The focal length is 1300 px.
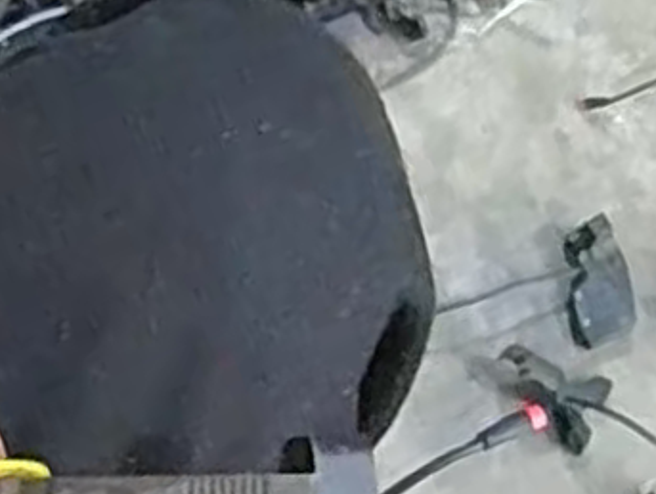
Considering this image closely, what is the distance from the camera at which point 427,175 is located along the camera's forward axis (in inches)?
34.59

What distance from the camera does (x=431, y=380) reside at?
0.827 m

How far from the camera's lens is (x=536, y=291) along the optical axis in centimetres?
84.6

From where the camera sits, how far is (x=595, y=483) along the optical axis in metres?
0.796

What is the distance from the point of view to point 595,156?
0.890 m

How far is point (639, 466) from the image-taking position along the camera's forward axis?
797 mm

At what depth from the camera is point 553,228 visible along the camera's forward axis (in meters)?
0.871

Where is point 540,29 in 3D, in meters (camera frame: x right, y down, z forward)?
(0.150, -0.153, 0.921)

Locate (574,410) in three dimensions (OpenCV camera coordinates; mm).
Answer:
(153, 101, 796)

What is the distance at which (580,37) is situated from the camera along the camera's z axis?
0.921 m

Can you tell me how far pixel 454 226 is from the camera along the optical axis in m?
0.870
